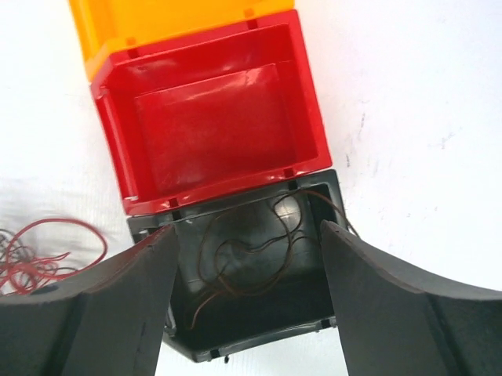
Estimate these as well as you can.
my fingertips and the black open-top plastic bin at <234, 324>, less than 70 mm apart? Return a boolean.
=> False
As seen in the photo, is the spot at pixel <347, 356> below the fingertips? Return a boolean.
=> True
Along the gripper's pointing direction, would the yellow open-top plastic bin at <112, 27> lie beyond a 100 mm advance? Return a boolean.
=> True
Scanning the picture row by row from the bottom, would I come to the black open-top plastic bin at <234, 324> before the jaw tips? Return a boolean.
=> True
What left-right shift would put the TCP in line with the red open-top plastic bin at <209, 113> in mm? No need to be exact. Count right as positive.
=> -40
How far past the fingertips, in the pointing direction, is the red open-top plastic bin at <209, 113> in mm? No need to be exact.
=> 166
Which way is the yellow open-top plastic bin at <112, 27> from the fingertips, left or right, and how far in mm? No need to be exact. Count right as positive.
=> -130
